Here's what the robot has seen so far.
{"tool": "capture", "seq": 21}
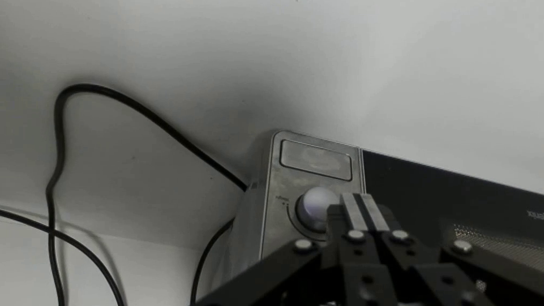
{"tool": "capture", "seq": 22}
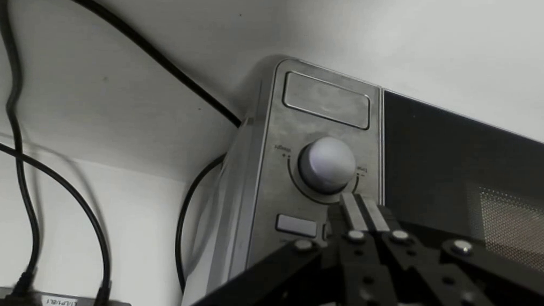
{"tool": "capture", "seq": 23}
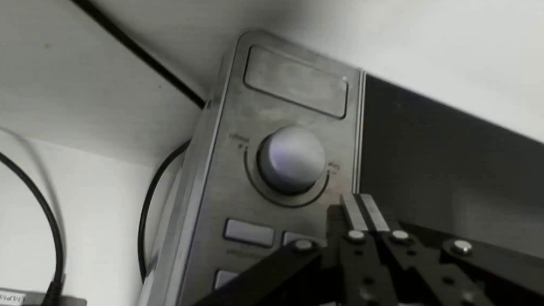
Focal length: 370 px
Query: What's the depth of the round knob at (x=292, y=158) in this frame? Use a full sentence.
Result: From the look of it, the round knob at (x=292, y=158) is 170 millimeters from the camera.
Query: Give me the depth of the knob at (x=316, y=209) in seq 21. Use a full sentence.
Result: From the look of it, the knob at (x=316, y=209) in seq 21 is 251 millimeters from the camera.
